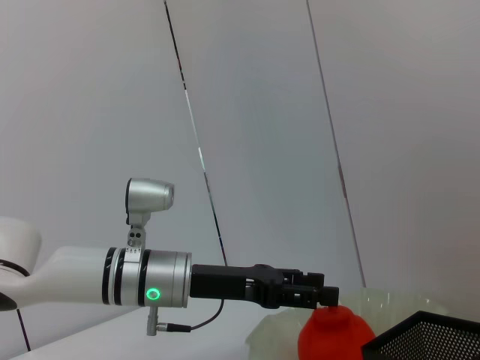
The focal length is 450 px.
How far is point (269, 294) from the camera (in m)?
0.46
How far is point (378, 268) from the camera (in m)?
0.61
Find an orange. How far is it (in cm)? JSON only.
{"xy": [334, 334], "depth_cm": 47.6}
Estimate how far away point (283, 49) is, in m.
0.67
